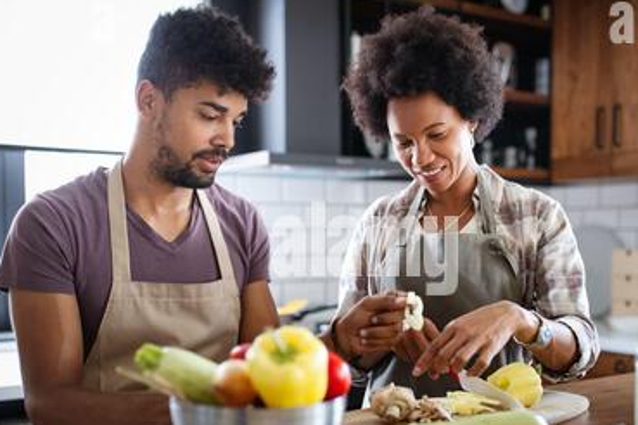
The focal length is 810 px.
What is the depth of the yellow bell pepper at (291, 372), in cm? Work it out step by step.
Edge pixels: (245, 366), (328, 366)
Physical span ≈ 10.3 cm
Apparent span = 328 - 245 = 83 px
Depth = focal length × physical span / apparent span = 810 × 10.3 / 83 = 100.5 cm
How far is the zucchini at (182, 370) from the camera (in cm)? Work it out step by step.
Edge pixels: (134, 357), (215, 384)
Physical span ≈ 11.0 cm
Apparent span = √((215 - 134)² + (384 - 357)²) = 85 px
Depth = focal length × physical span / apparent span = 810 × 11.0 / 85 = 104.8 cm
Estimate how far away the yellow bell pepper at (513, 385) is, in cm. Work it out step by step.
Edge pixels: (496, 370), (540, 400)
Physical span ≈ 10.5 cm
Apparent span = √((540 - 496)² + (400 - 370)²) = 53 px
Depth = focal length × physical span / apparent span = 810 × 10.5 / 53 = 160.5 cm
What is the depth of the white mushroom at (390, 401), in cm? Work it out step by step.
Edge pixels: (370, 403), (416, 403)
Physical span ≈ 8.5 cm
Apparent span = 416 - 370 = 46 px
Depth = focal length × physical span / apparent span = 810 × 8.5 / 46 = 149.7 cm
